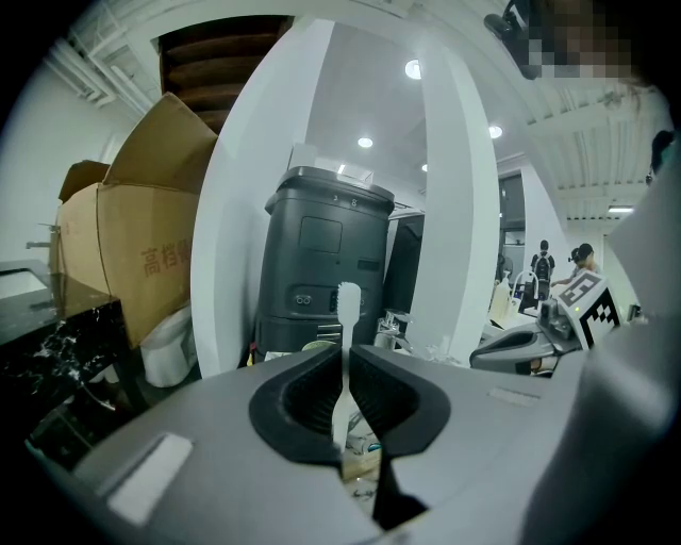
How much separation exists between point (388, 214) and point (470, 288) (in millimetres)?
465

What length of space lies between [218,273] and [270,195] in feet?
2.522

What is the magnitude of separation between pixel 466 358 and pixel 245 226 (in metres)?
1.077

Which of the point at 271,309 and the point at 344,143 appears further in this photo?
the point at 344,143

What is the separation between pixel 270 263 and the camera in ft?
1.868

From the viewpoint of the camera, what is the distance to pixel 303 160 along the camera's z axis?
1428mm

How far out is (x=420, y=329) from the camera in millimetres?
584

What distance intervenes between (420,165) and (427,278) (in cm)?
599.1

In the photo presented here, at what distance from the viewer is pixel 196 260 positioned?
412 mm

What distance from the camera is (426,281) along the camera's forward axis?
0.596 meters

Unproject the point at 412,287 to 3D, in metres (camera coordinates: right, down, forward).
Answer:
(0.384, 0.093, 0.830)

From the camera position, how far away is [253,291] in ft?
3.031

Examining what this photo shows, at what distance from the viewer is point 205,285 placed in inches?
16.89

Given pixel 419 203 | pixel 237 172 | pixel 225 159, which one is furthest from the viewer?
pixel 419 203

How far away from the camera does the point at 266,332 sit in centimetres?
57.1

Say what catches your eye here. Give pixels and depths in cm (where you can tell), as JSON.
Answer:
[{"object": "white toothbrush", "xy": [347, 310]}, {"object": "dark grey bin", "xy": [318, 266], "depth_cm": 58.3}]

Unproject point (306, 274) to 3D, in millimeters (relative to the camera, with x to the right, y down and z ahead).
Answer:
(-126, 12, 573)

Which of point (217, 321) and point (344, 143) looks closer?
point (217, 321)
